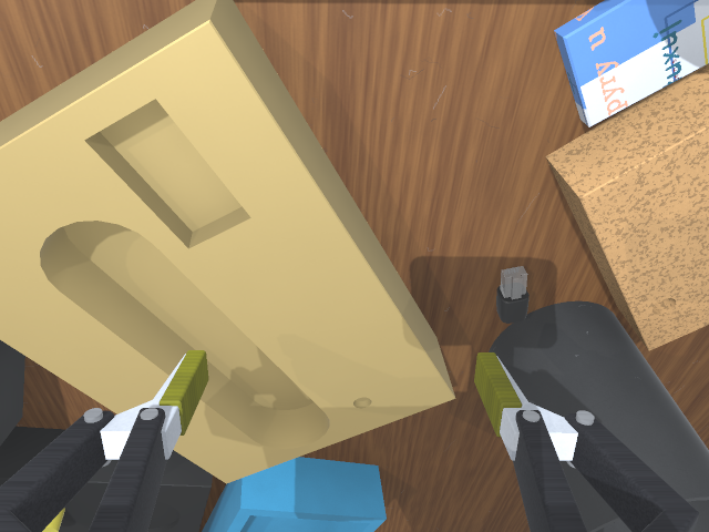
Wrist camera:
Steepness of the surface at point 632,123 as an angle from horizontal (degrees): 90
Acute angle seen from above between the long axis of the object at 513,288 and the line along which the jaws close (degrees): 80
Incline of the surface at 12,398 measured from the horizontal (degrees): 77
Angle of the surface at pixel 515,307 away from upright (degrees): 88
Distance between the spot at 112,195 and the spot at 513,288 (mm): 192
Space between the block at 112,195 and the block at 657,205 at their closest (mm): 85
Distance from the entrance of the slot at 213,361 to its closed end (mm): 25
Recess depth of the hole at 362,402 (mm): 4
